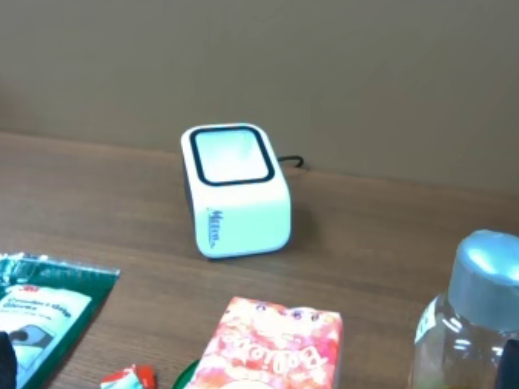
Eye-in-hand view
1. Operator check: the bottle left or right of TCP?
right
2. For alignment with the white-rimmed scanner, would you move the gripper left or right?
left
3. What's the approach distance from the fingertips to the white-rimmed scanner? I need it in mm.
324 millimetres
4. Could you estimate how far the bottle is from the camera? I need it in mm.
176 millimetres
